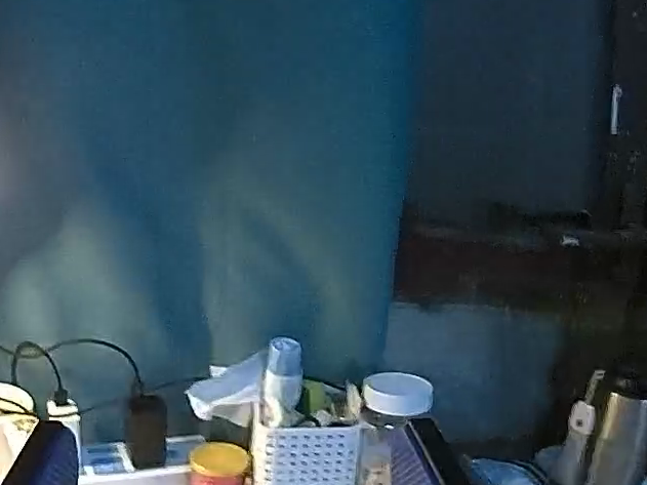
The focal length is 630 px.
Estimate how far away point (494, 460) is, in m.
0.657
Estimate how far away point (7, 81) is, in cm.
54.5
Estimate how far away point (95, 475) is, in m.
0.606
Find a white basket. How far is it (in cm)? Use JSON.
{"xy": [301, 465], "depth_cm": 55.9}
